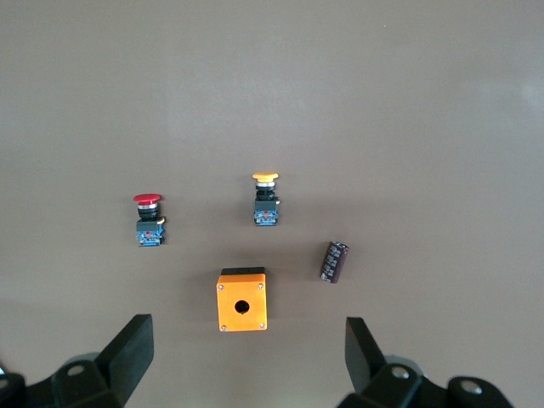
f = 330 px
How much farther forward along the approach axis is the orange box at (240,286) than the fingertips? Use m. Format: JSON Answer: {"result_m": 0.312}
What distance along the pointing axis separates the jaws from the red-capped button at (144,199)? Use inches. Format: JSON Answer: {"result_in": 13.1}
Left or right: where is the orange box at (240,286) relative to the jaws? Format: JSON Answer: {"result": "left"}
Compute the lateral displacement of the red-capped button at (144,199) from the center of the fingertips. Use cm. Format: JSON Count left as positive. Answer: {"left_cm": 17.9}
